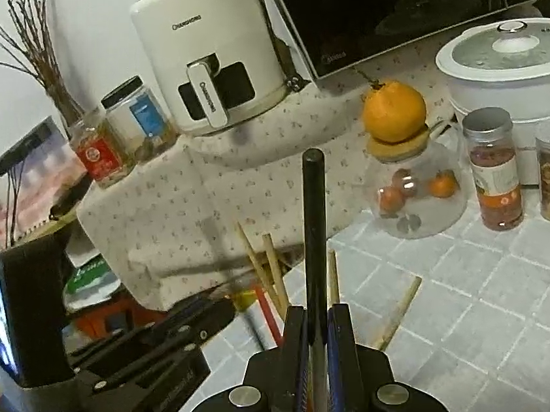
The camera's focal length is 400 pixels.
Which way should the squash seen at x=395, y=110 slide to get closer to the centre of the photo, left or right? Left
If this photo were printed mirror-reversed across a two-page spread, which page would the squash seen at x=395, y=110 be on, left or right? Left
